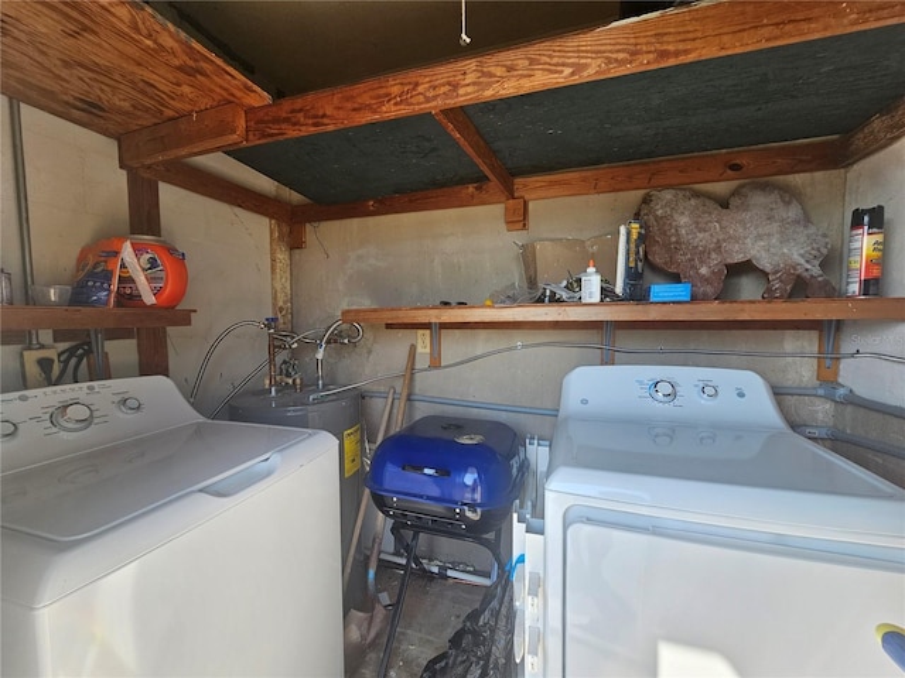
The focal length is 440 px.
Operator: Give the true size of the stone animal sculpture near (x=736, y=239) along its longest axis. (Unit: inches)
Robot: 24.2 inches
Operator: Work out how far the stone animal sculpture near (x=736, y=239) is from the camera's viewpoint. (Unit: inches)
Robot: 56.6 inches
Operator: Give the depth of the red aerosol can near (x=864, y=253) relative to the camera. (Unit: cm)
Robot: 122.3 centimetres
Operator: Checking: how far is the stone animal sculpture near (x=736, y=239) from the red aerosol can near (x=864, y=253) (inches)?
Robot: 12.6 inches
